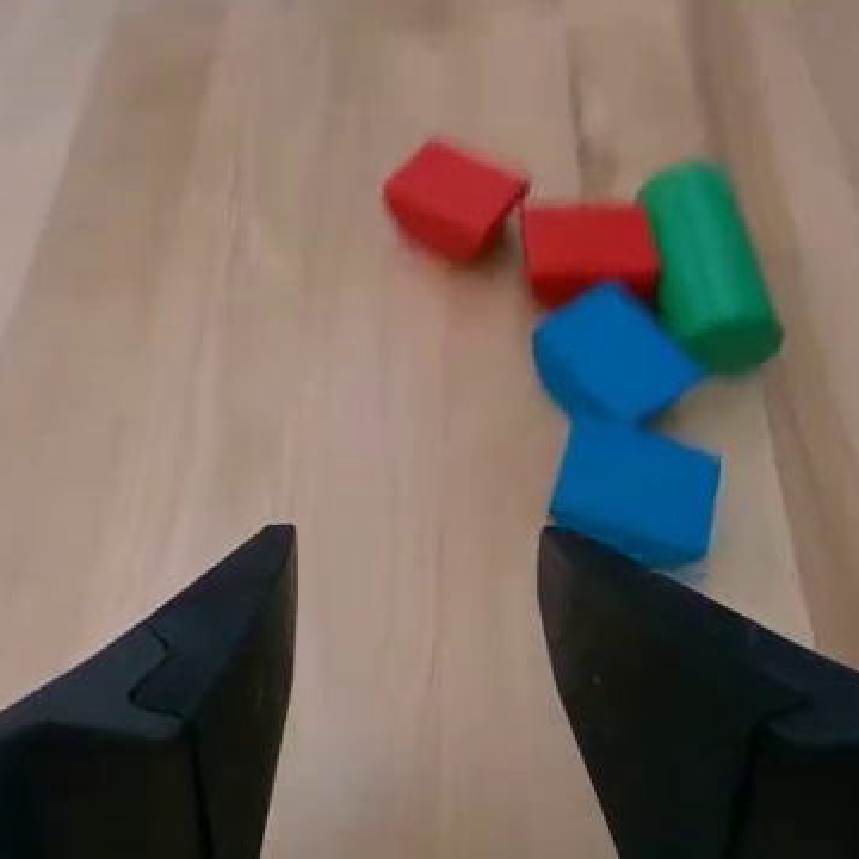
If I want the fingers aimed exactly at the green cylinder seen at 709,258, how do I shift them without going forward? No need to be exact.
The move is 9 cm to the right and 3 cm up.
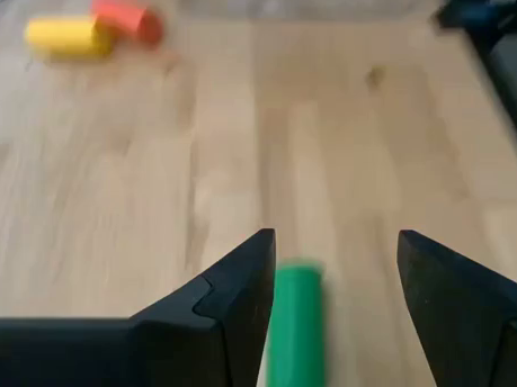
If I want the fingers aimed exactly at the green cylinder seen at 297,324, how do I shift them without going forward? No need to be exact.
The move is 1 cm to the left and 7 cm down.
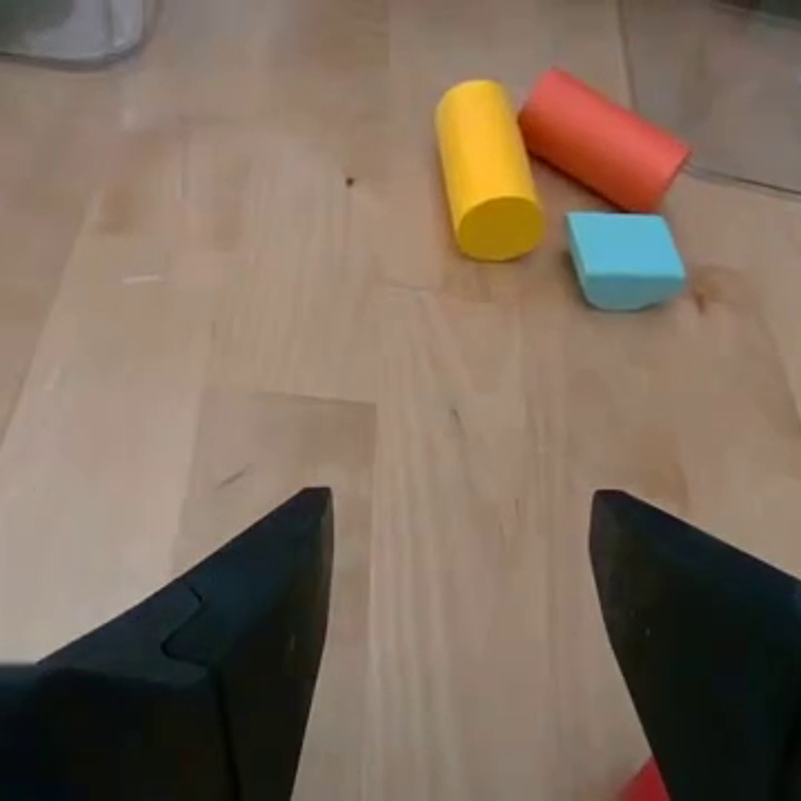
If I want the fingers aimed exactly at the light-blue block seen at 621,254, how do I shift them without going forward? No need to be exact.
The move is 6 cm to the right and 2 cm up.
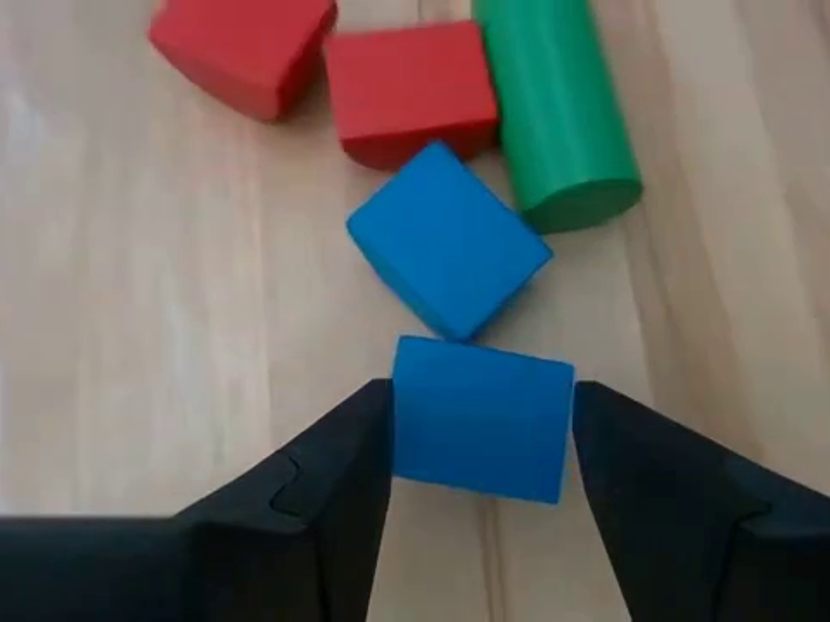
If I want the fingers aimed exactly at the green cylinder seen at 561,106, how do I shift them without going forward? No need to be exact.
The move is 2 cm to the right and 6 cm up.
